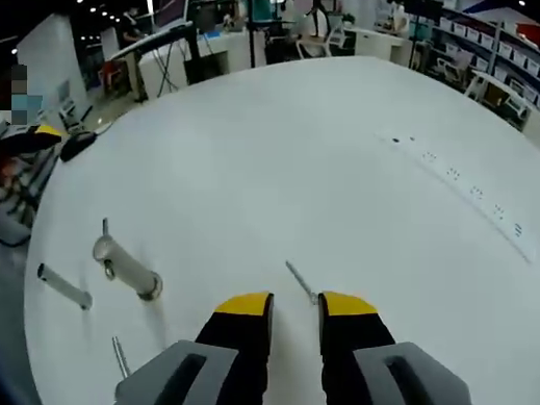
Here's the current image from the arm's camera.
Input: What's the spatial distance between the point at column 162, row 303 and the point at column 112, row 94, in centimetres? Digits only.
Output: 538.3
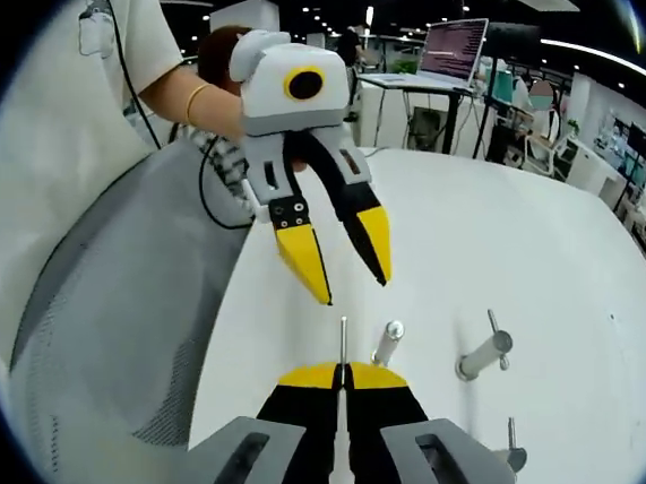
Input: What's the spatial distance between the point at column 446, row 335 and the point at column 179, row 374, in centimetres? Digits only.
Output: 29.8
